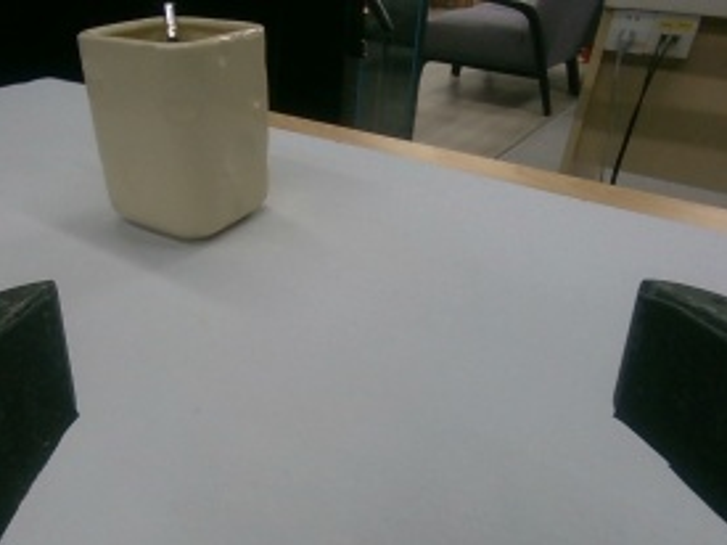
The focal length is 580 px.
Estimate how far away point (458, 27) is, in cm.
300.3
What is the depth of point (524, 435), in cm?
21.6
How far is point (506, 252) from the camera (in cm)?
33.6
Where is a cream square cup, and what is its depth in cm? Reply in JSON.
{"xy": [178, 91], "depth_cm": 28.6}
